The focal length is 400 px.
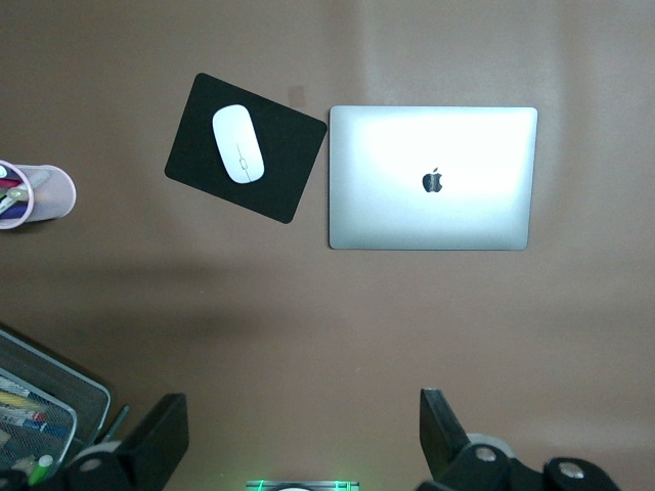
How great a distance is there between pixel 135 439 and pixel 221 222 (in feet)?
1.693

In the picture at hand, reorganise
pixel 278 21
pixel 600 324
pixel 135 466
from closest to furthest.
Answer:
pixel 135 466 < pixel 278 21 < pixel 600 324

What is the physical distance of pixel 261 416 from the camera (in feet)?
2.175

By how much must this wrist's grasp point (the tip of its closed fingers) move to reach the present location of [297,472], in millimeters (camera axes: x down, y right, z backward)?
(321, -47, -515)

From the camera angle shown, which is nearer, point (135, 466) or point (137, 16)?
point (135, 466)

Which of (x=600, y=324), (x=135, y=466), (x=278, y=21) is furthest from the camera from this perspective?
(x=600, y=324)

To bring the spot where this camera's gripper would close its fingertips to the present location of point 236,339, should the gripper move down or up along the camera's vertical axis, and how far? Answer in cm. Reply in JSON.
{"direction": "down", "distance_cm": 8.2}

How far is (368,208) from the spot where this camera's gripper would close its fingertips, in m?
0.457

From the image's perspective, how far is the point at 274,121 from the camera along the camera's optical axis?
58.5 cm

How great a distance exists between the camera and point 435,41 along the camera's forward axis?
0.564 m

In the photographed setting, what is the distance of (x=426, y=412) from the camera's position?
0.138 meters

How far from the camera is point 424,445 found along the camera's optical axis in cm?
14.3

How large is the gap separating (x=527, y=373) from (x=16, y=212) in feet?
2.619

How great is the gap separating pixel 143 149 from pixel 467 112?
48.4 centimetres

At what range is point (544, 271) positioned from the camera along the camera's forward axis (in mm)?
616

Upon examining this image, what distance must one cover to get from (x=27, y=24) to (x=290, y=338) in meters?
0.601

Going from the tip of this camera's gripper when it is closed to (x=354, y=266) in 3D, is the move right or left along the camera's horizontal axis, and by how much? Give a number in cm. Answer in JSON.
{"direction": "right", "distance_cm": 4.8}

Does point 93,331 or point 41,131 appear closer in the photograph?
point 41,131

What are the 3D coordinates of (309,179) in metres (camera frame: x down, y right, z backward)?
(-0.106, -0.032, -0.599)

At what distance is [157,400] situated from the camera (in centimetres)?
66.1

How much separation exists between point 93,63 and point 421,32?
18.83 inches

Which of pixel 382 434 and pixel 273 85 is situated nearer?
pixel 273 85

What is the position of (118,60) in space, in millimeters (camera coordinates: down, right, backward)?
(-276, -311, -574)

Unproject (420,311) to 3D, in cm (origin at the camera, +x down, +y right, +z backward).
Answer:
(9.8, 14.2, -62.9)

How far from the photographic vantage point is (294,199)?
60.4 centimetres

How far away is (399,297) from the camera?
62.6cm

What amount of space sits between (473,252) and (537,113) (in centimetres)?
22.4
